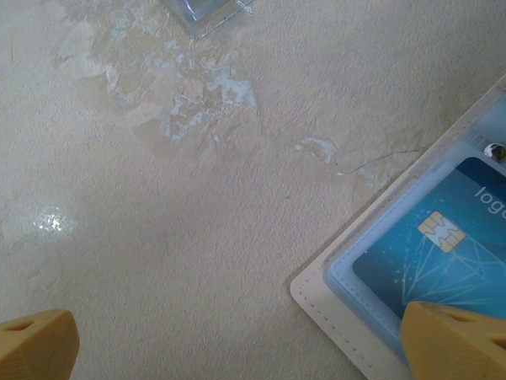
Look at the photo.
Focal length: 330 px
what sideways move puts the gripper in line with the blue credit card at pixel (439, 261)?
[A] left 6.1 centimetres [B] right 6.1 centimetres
B

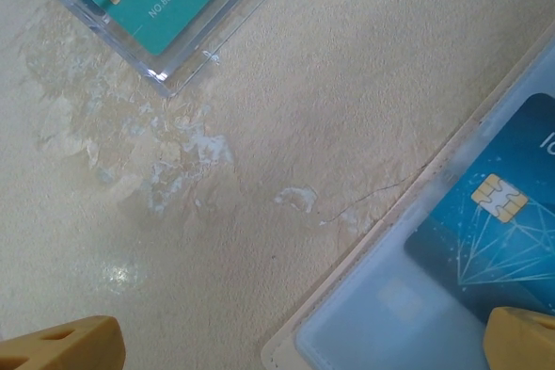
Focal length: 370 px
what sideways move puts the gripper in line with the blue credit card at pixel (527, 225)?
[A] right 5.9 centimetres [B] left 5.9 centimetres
A

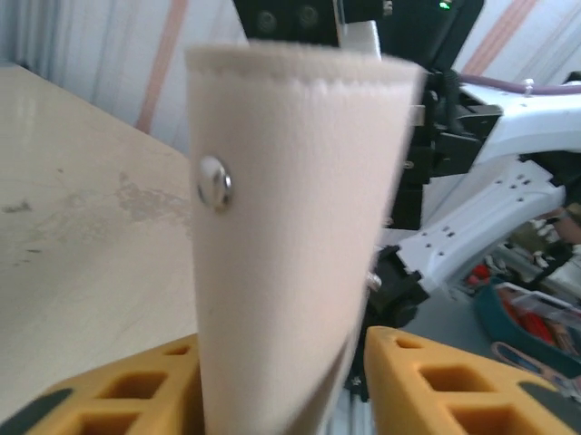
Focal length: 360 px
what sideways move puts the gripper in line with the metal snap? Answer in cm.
left 1.0 centimetres

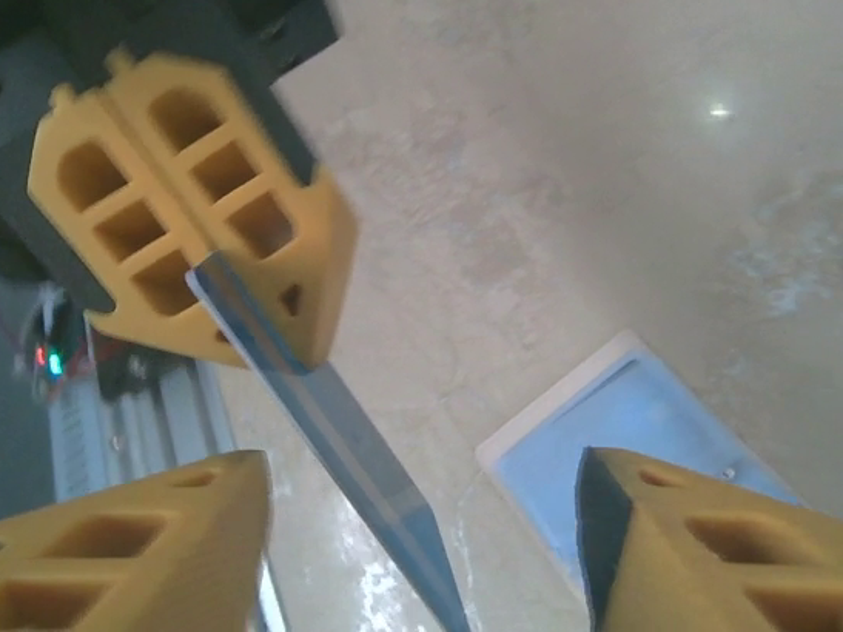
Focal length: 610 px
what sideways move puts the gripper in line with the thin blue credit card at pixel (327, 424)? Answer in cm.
left 1.9 centimetres

